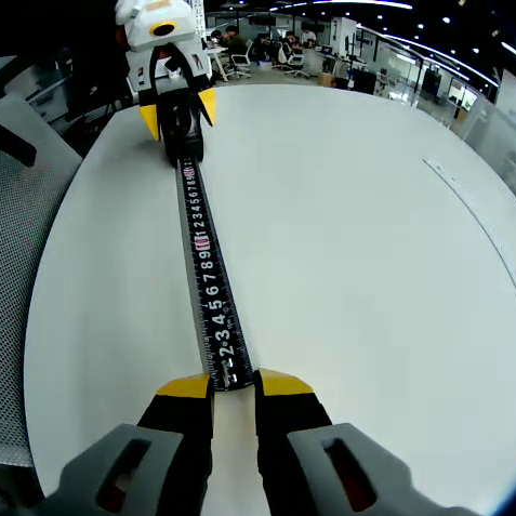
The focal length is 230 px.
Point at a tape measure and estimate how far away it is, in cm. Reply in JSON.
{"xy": [227, 362], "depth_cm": 11.9}
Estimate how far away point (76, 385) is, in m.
0.122
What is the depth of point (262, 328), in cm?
14.2
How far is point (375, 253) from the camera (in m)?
0.168
